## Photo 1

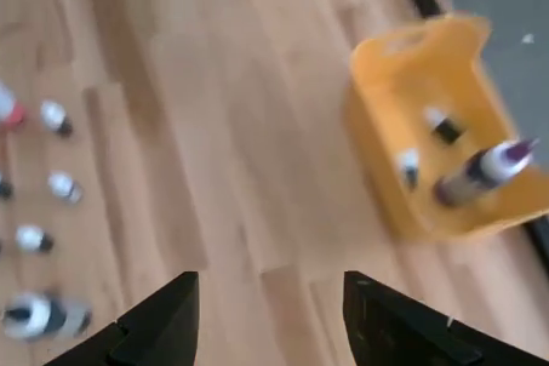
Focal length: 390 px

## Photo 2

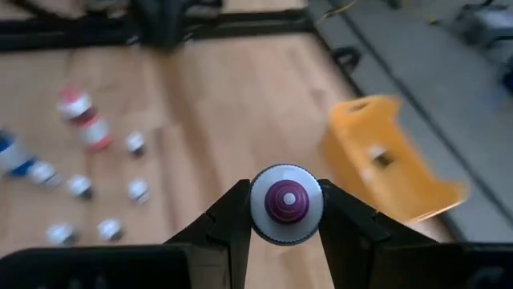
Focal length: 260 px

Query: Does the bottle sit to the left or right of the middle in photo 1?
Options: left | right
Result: right
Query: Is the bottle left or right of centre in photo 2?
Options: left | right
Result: left
